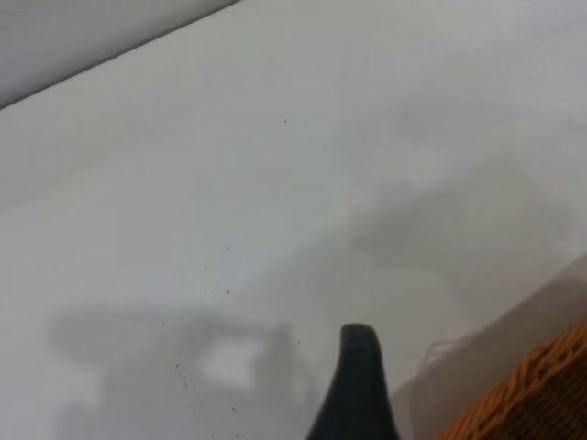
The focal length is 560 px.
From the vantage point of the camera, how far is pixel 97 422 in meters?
0.348

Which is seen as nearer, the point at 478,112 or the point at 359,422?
the point at 359,422

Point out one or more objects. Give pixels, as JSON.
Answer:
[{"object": "brown basket", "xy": [541, 394]}]

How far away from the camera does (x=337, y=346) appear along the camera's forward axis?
0.388m

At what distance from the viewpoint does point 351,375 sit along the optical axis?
0.329 feet

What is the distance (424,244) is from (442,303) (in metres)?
0.045

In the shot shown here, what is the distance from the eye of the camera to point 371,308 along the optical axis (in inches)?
15.68

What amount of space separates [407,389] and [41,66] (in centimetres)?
34.2

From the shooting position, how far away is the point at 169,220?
387mm

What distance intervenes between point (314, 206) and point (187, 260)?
9.9cm

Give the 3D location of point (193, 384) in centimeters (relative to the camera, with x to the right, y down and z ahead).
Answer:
(-6.9, 10.2, 36.4)

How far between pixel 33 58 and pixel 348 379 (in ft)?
1.243

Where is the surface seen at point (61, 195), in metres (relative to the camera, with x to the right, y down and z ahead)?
(-0.159, -0.021, 0.378)

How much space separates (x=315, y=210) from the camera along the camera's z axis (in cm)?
41.0

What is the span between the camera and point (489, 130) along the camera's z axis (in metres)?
0.453

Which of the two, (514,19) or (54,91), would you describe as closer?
(54,91)

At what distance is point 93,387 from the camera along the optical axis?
0.352 metres

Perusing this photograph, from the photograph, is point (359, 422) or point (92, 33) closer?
point (359, 422)
